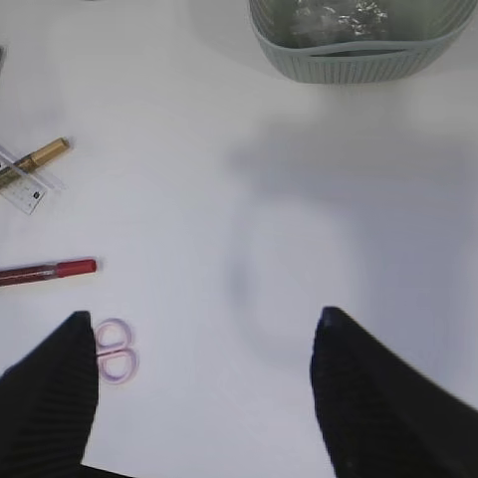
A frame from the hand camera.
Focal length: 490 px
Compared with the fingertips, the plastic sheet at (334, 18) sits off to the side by 0.11m to the right.
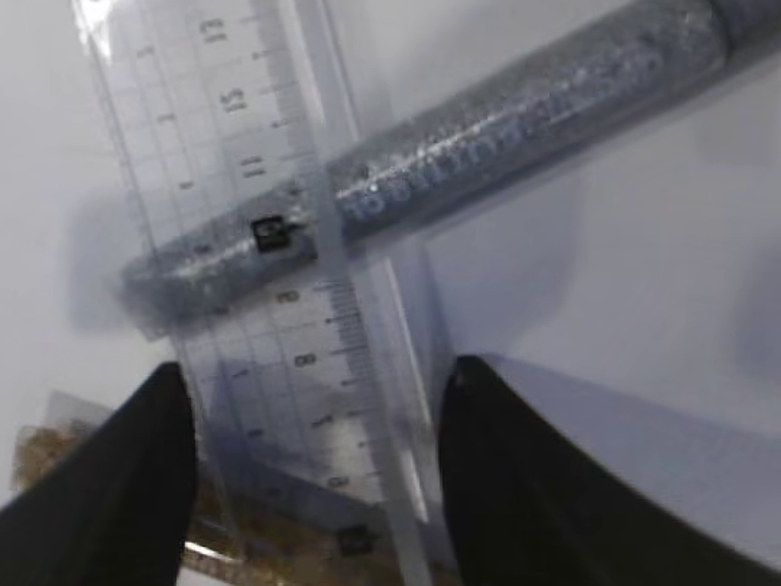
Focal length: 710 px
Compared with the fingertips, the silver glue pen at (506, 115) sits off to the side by 0.03m to the right.
